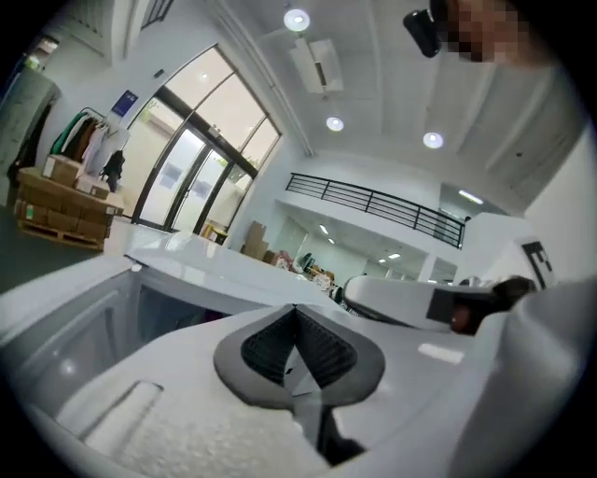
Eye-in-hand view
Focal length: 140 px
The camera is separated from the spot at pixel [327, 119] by 3.61 meters.
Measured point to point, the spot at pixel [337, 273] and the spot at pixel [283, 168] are 4.54 meters apart.
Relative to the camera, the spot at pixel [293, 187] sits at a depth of 4.83 meters.
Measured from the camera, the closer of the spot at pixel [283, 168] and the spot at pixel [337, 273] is the spot at pixel [283, 168].
